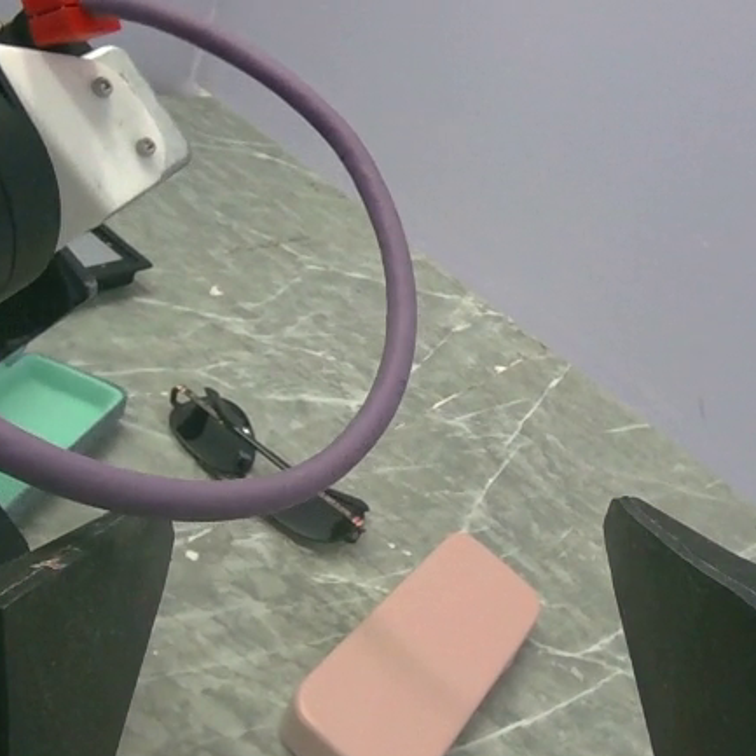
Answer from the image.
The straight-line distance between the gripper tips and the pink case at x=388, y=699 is 22.7cm.
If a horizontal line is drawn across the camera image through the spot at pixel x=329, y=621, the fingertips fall above it.
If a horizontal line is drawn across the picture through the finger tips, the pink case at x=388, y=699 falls below it.
